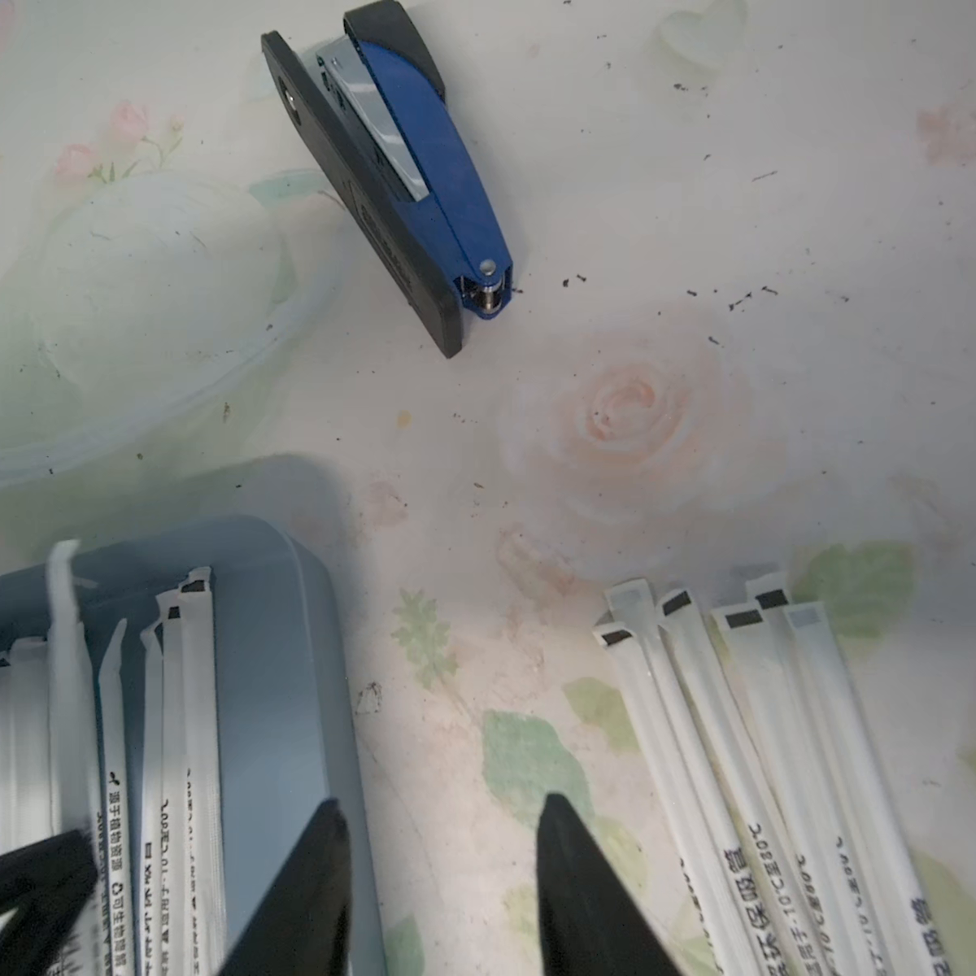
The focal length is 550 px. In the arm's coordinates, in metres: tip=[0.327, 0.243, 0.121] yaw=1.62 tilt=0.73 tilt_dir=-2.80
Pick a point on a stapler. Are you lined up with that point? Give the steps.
Stapler: pixel (364, 96)
Spot straight below the gripper: (506, 725)
Error right in the image ≈ -0.051 m
Error up in the image ≈ 0.242 m
Image right, in the arm's axes = (cos(yaw), sin(yaw)) = (cos(1.62), sin(1.62)) = (-0.049, 0.999)
Image up, in the arm's axes = (-sin(yaw), cos(yaw)) = (-0.999, -0.049)
Move = error right × image right + error up × image up = -0.051 × (-0.049, 0.999) + 0.242 × (-0.999, -0.049) = (-0.239, -0.063) m
Target = tip + move = (0.327, 0.243) + (-0.239, -0.063) = (0.088, 0.180) m
Length of the move = √((-0.239)² + (-0.063)²) = 0.247 m
Lined up (within 0.02 m)? 0.247 ≥ 0.02, so no
